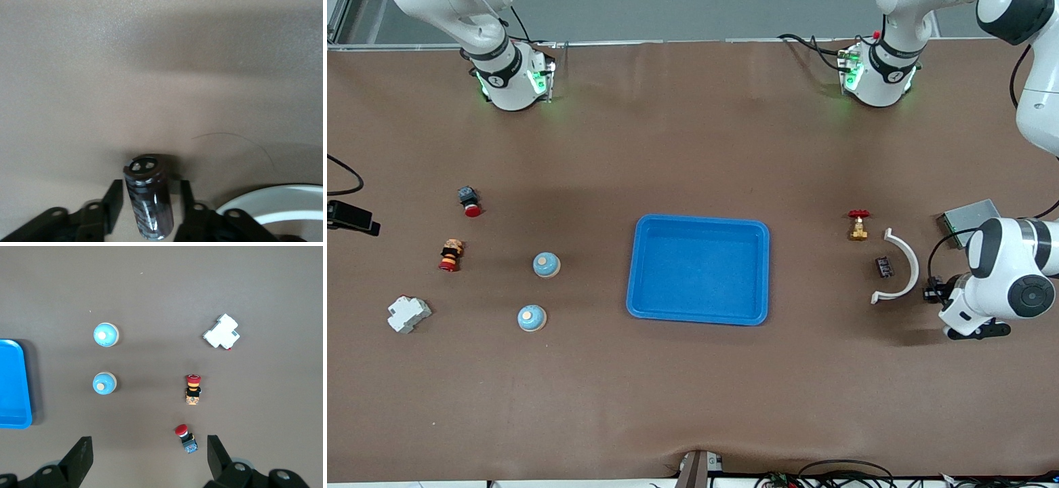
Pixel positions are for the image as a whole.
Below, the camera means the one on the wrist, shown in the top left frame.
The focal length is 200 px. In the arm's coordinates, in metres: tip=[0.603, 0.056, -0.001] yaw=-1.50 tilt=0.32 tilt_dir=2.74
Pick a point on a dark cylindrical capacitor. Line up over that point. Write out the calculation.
Dark cylindrical capacitor: pixel (148, 199)
Going straight down, the gripper lands at: (150, 197)
Error right in the picture ≈ 0.004 m
Error up in the picture ≈ 0.019 m
Picture right, in the arm's axes = (cos(yaw), sin(yaw)) = (cos(-1.50), sin(-1.50)) = (0.071, -0.997)
Picture up, in the arm's axes = (-sin(yaw), cos(yaw)) = (0.997, 0.071)
Move = error right × picture right + error up × picture up = 0.004 × (0.071, -0.997) + 0.019 × (0.997, 0.071) = (0.019, -0.003) m
New position = tip + move = (0.603, 0.056) + (0.019, -0.003) = (0.622, 0.053) m
Distance to move = √(0.019² + (-0.003)²) = 0.019 m
Lined up already (within 0.02 m)? 0.019 < 0.02, so yes
